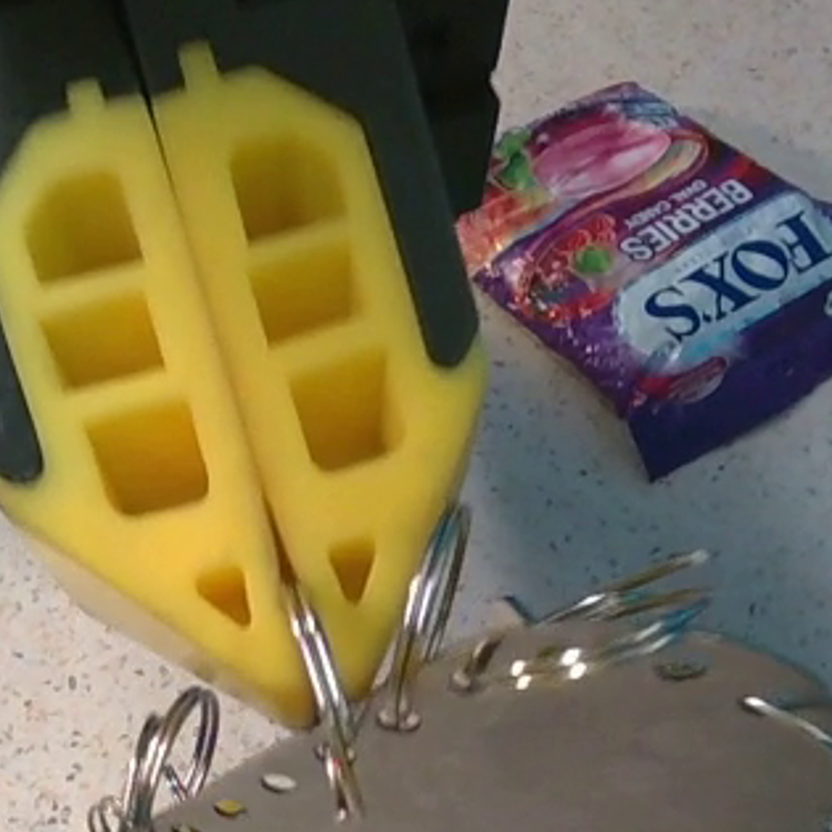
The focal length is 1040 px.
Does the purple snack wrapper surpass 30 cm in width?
nope
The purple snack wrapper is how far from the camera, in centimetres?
34.4 cm
